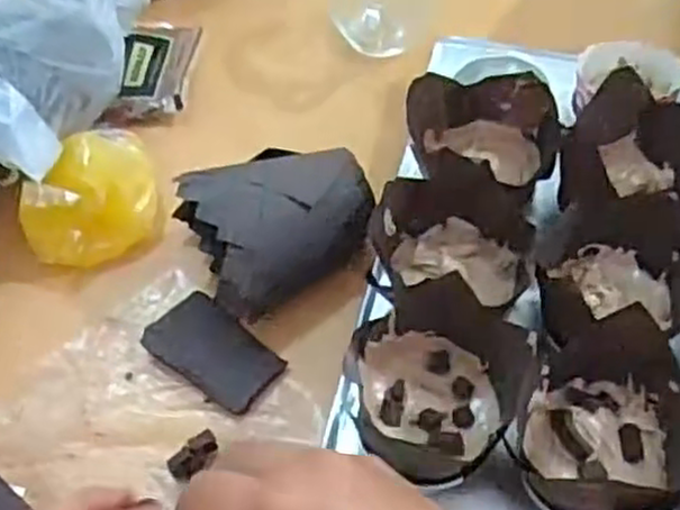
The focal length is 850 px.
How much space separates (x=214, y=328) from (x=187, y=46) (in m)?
0.232

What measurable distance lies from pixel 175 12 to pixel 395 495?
437mm

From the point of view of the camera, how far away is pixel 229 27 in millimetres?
611

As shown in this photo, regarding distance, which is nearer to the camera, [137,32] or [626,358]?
[626,358]

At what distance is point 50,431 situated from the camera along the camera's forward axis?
414mm

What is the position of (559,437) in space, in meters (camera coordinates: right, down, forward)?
(0.095, 0.079, 0.364)

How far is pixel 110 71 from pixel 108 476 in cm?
24.9

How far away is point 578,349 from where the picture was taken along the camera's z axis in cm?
38.1

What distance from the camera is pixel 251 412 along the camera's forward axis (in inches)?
16.63

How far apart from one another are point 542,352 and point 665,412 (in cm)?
5.9

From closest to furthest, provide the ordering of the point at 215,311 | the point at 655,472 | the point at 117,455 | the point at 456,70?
the point at 655,472 → the point at 117,455 → the point at 215,311 → the point at 456,70

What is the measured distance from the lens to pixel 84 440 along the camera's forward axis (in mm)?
416

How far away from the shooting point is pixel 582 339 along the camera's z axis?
0.380 metres

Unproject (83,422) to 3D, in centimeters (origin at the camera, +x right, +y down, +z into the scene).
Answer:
(-12.6, 8.2, 41.9)

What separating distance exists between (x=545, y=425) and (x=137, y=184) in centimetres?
26.2

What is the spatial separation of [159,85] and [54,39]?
90 millimetres

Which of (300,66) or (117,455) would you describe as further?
(300,66)

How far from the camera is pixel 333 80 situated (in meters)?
0.575

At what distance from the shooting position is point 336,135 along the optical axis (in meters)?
0.538

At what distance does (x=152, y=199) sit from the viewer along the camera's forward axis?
48.7 centimetres

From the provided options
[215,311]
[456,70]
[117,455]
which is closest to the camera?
[117,455]

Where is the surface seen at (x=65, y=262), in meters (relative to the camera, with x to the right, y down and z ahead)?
(-0.152, 0.004, 0.474)

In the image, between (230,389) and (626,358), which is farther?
(230,389)
